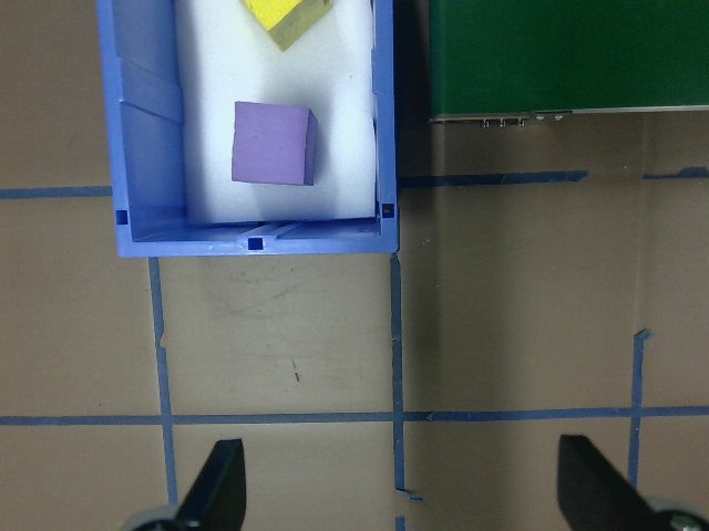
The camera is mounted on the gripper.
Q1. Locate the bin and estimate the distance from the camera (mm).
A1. 143,110, 394 mm

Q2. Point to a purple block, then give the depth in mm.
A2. 274,143, 409 mm

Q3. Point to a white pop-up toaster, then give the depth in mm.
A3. I can't see the white pop-up toaster here.

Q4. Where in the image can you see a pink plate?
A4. This image doesn't seem to have a pink plate in it.

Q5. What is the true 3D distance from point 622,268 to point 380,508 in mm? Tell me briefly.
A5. Measured in 3D, the distance from point 622,268 to point 380,508 is 350 mm.

